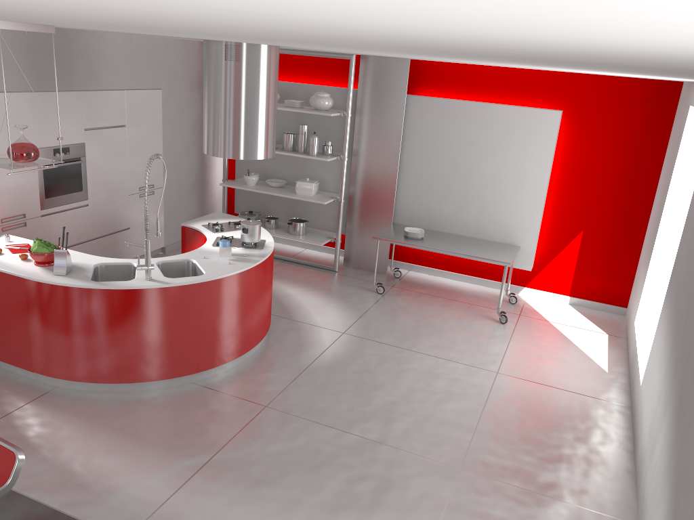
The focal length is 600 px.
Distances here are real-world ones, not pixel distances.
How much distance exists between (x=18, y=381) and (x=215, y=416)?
1589 mm

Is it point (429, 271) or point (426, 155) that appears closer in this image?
point (426, 155)

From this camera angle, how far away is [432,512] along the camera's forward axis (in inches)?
143

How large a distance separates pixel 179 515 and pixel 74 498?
0.63m

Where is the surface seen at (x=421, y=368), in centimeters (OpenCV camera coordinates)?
(66, 96, 533)

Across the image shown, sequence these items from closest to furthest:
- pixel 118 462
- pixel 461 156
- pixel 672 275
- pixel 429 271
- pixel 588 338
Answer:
pixel 118 462 < pixel 672 275 < pixel 588 338 < pixel 461 156 < pixel 429 271

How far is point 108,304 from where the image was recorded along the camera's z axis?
14.1 ft

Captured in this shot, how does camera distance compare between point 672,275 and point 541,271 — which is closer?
point 672,275

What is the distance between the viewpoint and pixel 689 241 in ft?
13.0

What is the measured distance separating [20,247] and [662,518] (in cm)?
484

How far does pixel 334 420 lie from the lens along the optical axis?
176 inches

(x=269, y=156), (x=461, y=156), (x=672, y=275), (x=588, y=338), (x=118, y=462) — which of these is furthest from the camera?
(x=461, y=156)

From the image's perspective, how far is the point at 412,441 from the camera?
429 centimetres

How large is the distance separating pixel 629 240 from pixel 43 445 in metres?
6.01

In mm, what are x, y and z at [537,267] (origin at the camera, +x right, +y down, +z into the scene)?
(2280, 93, 7181)

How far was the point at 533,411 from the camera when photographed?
4807 millimetres

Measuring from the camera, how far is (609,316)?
22.5 feet

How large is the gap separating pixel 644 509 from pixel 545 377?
72.2 inches

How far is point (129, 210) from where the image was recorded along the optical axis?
6.92 m

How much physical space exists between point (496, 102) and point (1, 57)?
4953mm

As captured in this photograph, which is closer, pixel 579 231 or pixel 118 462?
pixel 118 462

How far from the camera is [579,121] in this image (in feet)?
21.6

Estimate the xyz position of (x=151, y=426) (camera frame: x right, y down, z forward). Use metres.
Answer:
(-1.37, 1.17, 4.21)
